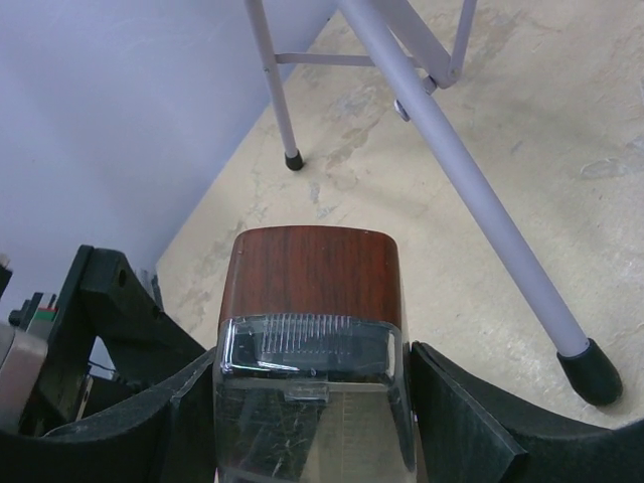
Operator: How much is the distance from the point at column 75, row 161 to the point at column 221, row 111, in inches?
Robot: 8.9 in
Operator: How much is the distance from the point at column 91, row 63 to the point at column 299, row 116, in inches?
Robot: 11.7 in
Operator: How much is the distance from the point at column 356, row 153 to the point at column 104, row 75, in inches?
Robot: 16.1 in
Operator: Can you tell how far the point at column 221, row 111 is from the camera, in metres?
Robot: 0.692 m
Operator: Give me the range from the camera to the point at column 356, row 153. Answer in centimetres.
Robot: 43.8 cm
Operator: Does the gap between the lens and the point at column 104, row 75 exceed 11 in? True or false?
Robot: true
